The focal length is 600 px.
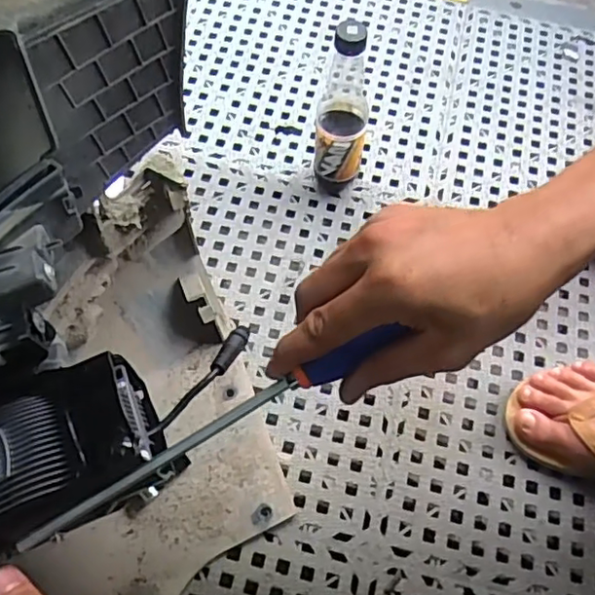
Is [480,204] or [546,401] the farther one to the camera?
[480,204]

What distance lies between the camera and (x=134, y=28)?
30.0 cm

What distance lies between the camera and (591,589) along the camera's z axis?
0.54 metres

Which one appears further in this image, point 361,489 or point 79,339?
point 361,489

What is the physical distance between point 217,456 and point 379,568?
178mm

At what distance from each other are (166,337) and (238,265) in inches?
5.19

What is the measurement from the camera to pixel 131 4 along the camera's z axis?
28.9cm

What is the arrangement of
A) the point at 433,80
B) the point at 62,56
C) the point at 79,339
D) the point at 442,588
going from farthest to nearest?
1. the point at 433,80
2. the point at 442,588
3. the point at 79,339
4. the point at 62,56

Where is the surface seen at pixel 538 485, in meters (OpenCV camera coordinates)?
(0.232, 0.181, 0.584)

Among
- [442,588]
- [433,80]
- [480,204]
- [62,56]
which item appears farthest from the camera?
[433,80]

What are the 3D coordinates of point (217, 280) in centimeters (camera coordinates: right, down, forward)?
(-8.9, -1.9, 66.8)

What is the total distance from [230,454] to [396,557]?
7.02 inches

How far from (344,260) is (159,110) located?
0.476 feet

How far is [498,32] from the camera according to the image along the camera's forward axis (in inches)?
33.98

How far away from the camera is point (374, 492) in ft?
1.89

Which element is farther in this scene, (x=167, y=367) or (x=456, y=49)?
(x=456, y=49)

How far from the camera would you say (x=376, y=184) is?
741 mm

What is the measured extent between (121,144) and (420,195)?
46.4 centimetres

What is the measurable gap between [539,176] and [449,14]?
0.30 m

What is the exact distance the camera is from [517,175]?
29.46 inches

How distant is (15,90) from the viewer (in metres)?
0.33

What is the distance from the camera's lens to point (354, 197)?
73.2 cm

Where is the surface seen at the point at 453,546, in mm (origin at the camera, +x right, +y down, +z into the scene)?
(143, 228, 556)
